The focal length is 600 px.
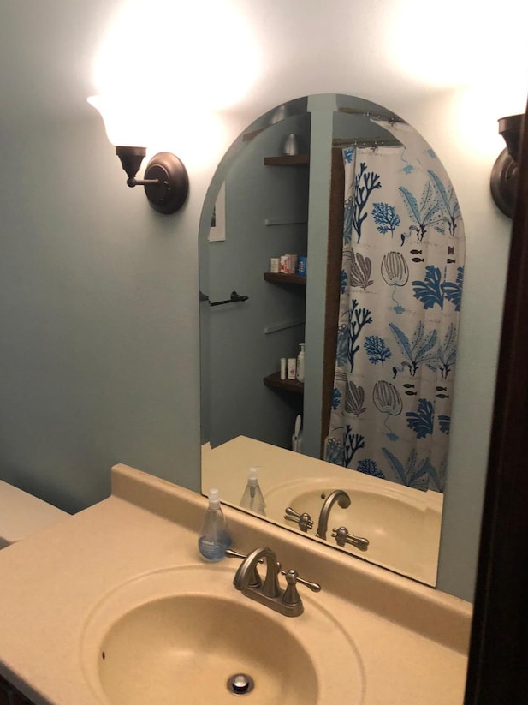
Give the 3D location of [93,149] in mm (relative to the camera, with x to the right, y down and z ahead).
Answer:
(-417, -497, 1472)

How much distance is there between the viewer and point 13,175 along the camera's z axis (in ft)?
5.52

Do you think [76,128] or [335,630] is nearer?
[335,630]

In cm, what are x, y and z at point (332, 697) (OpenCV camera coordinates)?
(11, 56, 98)

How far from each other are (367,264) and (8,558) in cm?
101

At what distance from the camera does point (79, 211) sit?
1554 millimetres

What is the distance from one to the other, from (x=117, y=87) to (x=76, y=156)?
302 mm

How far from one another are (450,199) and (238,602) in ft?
2.85

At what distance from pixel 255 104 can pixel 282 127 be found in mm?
71

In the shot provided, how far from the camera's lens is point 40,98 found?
5.14ft

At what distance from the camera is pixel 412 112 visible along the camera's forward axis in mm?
1031

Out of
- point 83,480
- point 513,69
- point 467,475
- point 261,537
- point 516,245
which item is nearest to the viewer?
point 516,245

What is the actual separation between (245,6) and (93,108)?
480 mm

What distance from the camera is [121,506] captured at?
1573 millimetres

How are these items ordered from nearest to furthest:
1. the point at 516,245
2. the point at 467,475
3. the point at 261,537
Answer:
the point at 516,245 → the point at 467,475 → the point at 261,537

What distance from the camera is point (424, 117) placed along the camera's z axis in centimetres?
102

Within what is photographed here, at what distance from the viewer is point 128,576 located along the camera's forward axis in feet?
4.23

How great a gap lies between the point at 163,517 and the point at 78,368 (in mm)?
492

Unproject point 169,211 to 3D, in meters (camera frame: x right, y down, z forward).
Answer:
(-0.21, -0.32, 1.36)

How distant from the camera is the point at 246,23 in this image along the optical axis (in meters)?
1.18

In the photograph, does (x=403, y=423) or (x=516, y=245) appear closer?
(x=516, y=245)

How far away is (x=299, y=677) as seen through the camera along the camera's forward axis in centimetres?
109

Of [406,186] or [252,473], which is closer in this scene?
[406,186]
